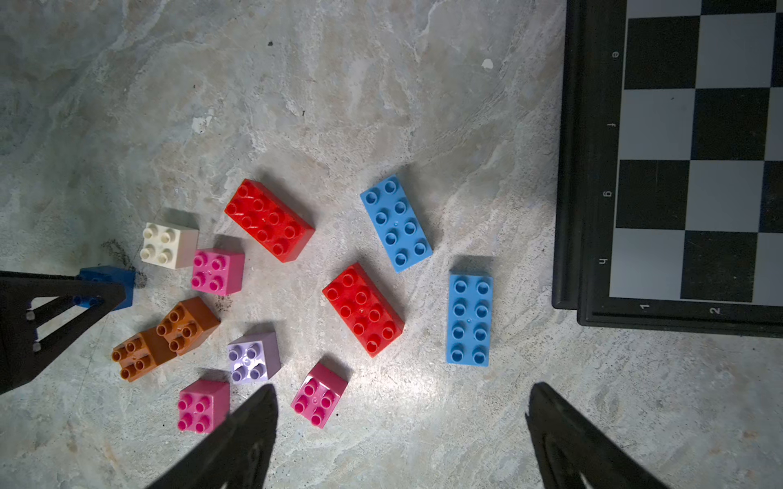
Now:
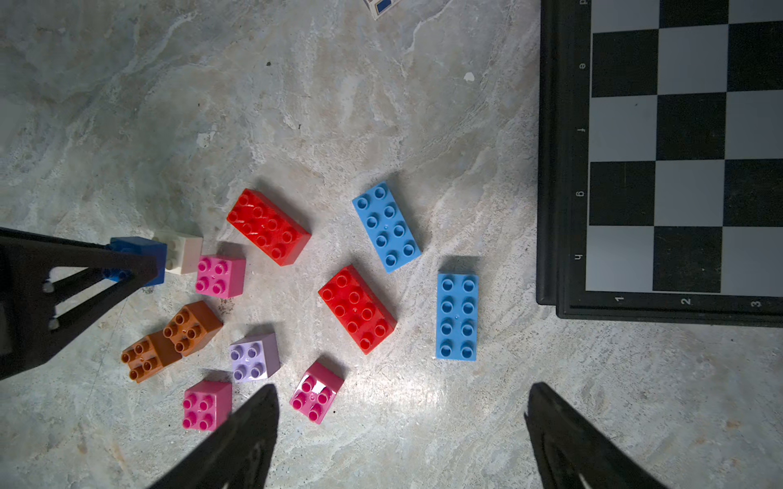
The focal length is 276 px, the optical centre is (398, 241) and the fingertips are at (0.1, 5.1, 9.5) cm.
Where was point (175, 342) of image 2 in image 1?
[169, 340]
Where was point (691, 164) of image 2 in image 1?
[728, 165]
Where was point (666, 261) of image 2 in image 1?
[696, 268]
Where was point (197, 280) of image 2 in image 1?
[193, 276]
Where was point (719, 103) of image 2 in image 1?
[762, 99]
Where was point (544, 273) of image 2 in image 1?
[561, 276]
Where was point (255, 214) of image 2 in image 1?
[255, 206]
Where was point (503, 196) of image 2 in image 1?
[520, 193]
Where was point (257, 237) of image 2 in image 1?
[258, 232]
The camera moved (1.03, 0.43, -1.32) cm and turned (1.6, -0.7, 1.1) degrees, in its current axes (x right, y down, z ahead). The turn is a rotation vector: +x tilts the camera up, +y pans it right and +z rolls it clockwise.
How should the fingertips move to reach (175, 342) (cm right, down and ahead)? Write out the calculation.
Same point in image 1: (169, 340)
Lens distortion: small, but non-square pixels can throw off triangulation
Depth ≈ 24.4 cm
Right of the camera ≈ -20.0 cm
Down from the camera ≈ 8.4 cm
Offset = (right, down, depth) - fingertips = (-20.0, 8.4, 24.4) - (0.1, 5.1, 9.5) = (-20.1, 3.3, 14.9) cm
Between the fingers? no
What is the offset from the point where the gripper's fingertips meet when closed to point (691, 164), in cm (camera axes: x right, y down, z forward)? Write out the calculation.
Same point in image 1: (728, 165)
Lens distortion: small
Without the rotation = (728, 165) rotated by (-1.6, 0.7, -1.1) degrees = (732, 166)
Shift in x = 732 - 691 = 41 px
Pixels from centre = 732 - 398 = 334 px
Depth = (focal length · move right - pixels from centre · move ahead) / shift = (276 · 1.03 - 334 · (-1.32)) / 41 = (284.28 - (-440.88)) / 41 = 725.16 / 41 = 17.7 cm
Right of the camera ≈ 18.9 cm
Down from the camera ≈ -4.6 cm
Offset = (right, down, depth) - fingertips = (18.9, -4.6, 17.7) - (0.1, 5.1, 9.5) = (18.8, -9.7, 8.2) cm
Between the fingers? no
